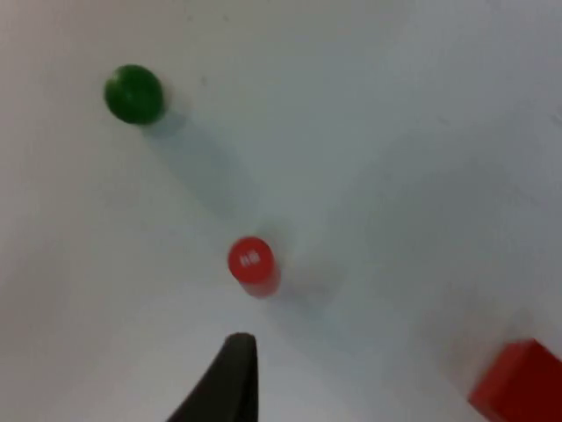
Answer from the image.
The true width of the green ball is 1.6 inches.
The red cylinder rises 2.5 inches from the table.
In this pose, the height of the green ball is 1.7 inches.
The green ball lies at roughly 15.2 inches from the camera.
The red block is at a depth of 12.2 inches.
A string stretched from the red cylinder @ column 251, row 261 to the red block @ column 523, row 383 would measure 6.8 inches.
